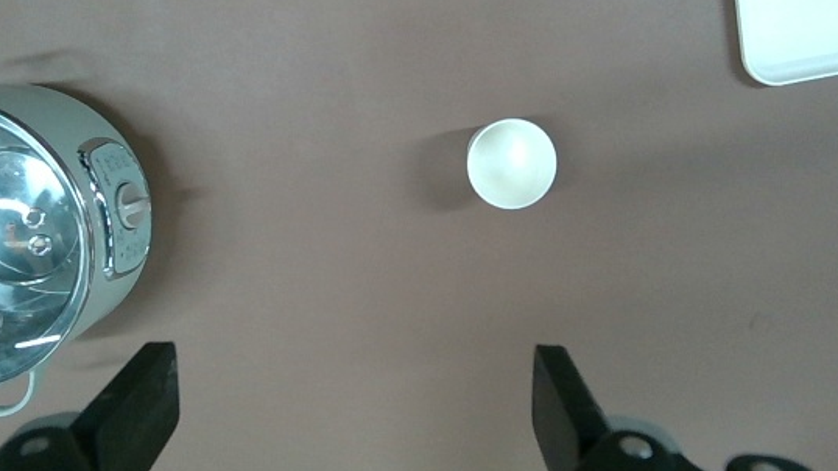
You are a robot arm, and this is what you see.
Q: Width of the white cup seen at 510,153 please.
Options: 42 mm | 76 mm
A: 76 mm
